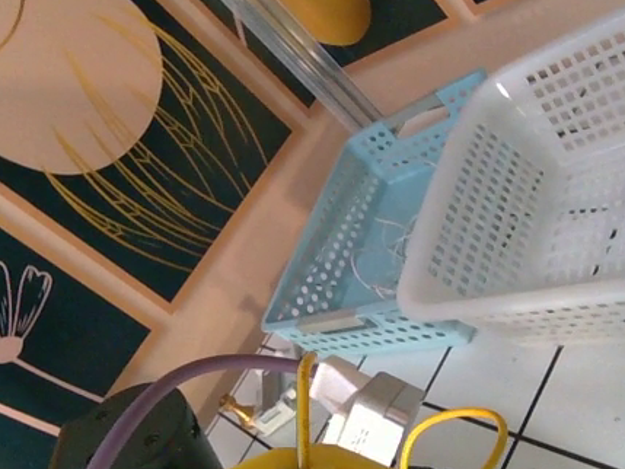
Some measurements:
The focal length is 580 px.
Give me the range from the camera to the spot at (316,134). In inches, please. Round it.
35 inches
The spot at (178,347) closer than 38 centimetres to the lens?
No
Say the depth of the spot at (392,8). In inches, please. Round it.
28 inches
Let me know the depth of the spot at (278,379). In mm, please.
624 millimetres
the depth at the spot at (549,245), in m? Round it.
0.48 metres
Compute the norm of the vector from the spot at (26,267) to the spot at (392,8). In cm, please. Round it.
54 centimetres
